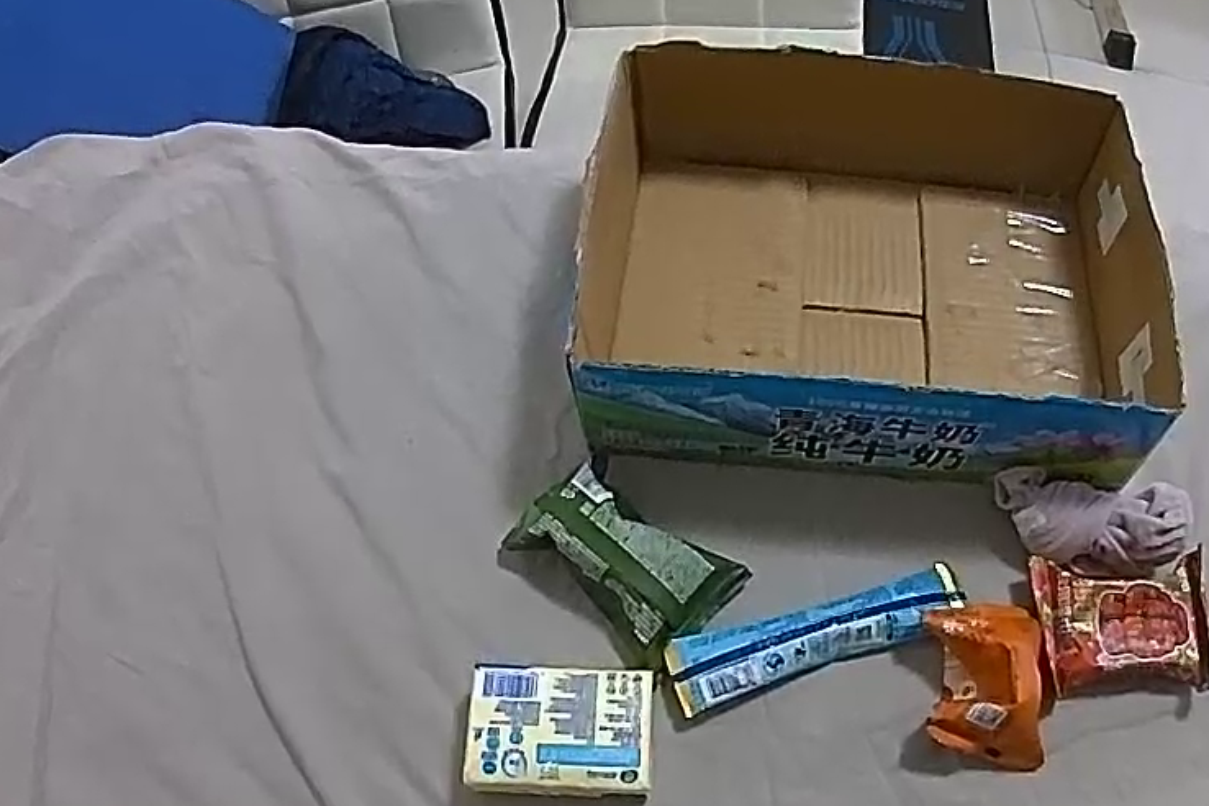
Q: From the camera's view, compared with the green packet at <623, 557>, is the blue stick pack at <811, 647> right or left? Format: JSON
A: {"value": "right"}
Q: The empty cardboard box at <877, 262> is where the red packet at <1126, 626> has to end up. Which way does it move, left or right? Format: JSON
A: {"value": "left"}
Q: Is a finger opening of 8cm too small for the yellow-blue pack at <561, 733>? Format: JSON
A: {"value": false}
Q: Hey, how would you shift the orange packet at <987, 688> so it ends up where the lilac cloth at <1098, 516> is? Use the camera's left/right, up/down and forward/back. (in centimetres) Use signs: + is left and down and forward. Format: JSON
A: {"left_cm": -6.4, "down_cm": -7.9, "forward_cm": 2.2}
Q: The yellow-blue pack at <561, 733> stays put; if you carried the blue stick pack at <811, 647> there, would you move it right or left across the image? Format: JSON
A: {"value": "left"}
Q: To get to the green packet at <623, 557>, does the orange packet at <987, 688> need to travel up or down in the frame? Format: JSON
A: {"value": "up"}
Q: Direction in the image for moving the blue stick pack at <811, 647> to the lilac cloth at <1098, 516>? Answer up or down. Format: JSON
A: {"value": "up"}
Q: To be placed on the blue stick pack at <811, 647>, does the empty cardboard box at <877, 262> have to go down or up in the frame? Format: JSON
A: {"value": "down"}
